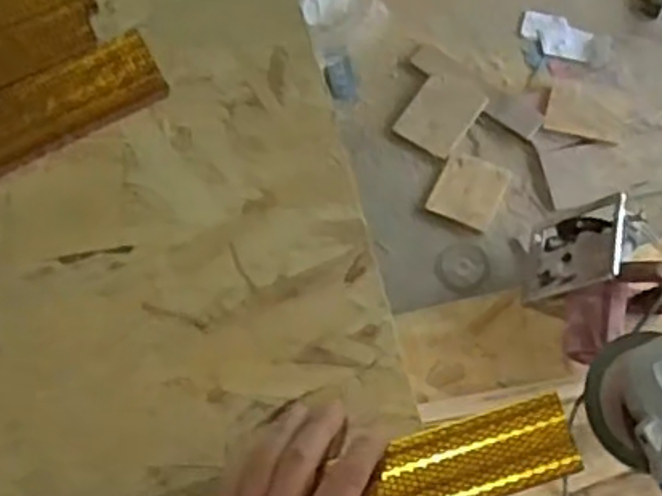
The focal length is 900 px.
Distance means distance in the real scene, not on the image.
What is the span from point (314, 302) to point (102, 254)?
0.488 ft

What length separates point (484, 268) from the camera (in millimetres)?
1449

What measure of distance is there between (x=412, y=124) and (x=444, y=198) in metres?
0.154

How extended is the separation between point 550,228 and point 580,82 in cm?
33.4

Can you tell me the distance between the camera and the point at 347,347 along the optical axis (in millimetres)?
574

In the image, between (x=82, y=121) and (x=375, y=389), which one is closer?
(x=375, y=389)

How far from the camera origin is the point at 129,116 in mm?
662

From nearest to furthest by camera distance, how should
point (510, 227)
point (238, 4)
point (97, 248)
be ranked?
point (97, 248) → point (238, 4) → point (510, 227)

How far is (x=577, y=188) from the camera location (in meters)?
1.487

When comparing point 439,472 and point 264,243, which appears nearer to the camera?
point 439,472

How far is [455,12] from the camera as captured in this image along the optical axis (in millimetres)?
1663

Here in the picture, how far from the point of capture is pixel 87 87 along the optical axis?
66.0cm

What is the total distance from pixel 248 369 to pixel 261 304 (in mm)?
43

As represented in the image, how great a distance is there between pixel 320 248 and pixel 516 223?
92.1cm

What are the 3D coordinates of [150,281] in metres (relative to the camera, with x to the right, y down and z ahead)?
(-0.116, 0.021, 0.617)

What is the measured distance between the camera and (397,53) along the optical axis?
63.96 inches

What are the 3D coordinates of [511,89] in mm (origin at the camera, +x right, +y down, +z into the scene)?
(327, -287, 1579)

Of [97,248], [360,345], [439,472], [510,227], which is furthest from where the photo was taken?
[510,227]

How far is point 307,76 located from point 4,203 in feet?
0.739

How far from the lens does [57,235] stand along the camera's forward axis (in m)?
0.637

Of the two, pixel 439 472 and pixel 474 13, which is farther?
pixel 474 13

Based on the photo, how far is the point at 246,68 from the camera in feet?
2.210

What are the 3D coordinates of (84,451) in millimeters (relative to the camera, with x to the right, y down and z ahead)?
(-145, 122, 581)
